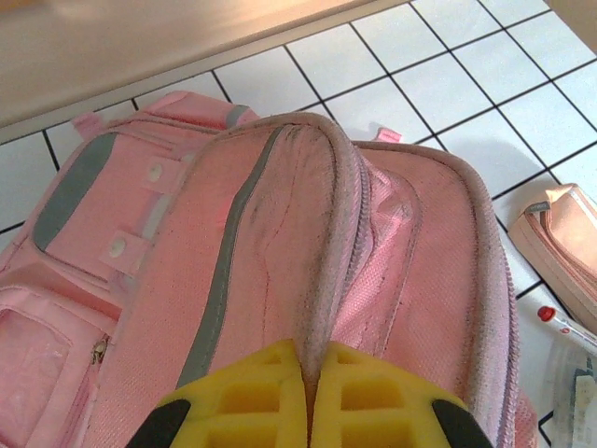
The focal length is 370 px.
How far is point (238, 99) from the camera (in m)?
0.437
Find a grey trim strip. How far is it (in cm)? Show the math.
Location: (77, 181)
Opposite edges: (35, 243), (109, 134)
Span in the image = √((109 - 35)² + (243 - 134)²) = 132 px
Real span ≈ 12.6 cm
Depth = focal length · real span / span in the image = 370 · 12.6 / 132 = 35.3 cm
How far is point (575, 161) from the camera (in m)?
0.448
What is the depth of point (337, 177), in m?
0.096
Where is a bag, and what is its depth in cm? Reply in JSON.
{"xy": [129, 238], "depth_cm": 32.4}
